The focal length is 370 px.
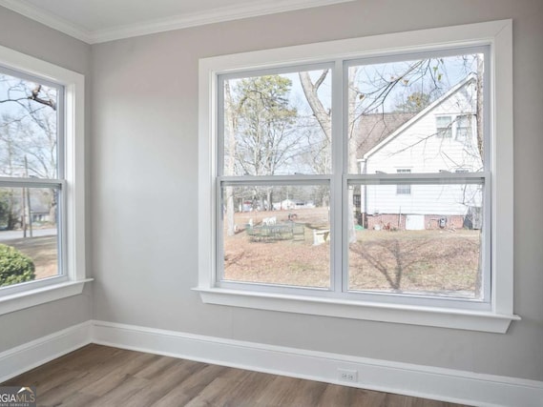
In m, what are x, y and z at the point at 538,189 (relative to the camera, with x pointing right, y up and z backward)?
(1.59, 0.09, -2.18)

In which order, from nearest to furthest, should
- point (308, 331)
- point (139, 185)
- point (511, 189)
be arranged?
point (511, 189) → point (308, 331) → point (139, 185)

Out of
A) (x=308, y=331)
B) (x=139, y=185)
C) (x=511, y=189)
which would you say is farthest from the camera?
(x=139, y=185)

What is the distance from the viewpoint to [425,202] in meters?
2.47

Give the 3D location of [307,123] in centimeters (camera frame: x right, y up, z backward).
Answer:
(27, 59, -275)

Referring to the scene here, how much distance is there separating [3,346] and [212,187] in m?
1.84

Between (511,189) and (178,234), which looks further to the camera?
(178,234)

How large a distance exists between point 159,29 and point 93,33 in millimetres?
643

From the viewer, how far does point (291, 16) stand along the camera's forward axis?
2.70 m

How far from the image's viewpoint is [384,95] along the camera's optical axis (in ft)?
8.41

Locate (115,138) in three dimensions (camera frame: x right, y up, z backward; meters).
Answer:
(-1.33, 0.56, -3.24)

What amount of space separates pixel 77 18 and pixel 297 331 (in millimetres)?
2960

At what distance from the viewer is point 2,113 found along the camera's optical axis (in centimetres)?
274

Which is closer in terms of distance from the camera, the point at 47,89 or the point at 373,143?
the point at 373,143

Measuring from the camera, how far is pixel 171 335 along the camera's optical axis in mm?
3050

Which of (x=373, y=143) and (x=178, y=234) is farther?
(x=178, y=234)

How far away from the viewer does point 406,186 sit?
2.50 m

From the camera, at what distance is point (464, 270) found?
2.39 metres

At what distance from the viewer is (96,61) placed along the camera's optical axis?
3312mm

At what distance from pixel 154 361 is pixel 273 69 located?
2.43 meters

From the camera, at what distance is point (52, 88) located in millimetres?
3098

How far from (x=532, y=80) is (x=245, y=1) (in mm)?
1952

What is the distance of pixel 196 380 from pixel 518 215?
93.2 inches
